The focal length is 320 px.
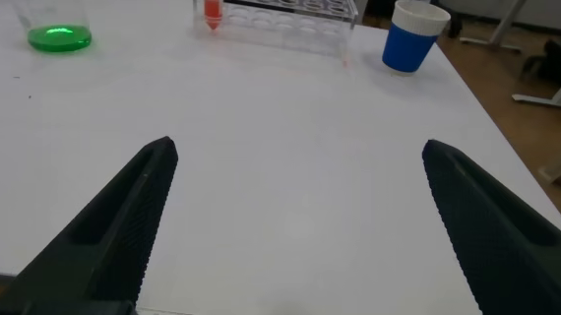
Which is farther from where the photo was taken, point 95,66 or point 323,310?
point 95,66

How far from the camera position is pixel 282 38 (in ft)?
1.711

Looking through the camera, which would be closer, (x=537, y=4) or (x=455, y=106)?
(x=455, y=106)

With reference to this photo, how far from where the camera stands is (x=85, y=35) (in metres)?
0.419

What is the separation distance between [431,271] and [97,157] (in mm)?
310

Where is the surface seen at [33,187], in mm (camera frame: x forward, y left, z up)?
(260, 205, -25)

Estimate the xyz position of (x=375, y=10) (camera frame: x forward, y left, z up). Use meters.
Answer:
(2.943, -0.869, 1.346)

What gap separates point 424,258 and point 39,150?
357 mm

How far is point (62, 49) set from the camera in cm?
40.9

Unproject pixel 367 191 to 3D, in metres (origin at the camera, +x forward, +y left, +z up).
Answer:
(0.314, -0.085, -0.033)

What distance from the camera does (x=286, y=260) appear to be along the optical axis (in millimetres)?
248

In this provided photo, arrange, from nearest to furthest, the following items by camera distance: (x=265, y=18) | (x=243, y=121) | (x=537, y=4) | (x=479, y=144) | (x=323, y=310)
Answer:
(x=323, y=310) < (x=243, y=121) < (x=479, y=144) < (x=265, y=18) < (x=537, y=4)

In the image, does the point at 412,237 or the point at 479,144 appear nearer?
the point at 412,237

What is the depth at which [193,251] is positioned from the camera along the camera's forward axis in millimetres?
242

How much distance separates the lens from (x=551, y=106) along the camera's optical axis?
6.962 feet

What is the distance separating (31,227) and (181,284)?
0.124 meters

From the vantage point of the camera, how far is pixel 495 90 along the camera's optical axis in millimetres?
2191

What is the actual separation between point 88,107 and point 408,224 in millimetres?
349

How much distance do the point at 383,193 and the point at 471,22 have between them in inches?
146.01

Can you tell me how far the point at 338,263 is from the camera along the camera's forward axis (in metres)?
0.253

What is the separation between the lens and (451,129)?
41.6 cm

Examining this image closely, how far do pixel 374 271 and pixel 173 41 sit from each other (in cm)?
41.8

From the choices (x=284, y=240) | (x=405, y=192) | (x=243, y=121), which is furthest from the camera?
(x=243, y=121)
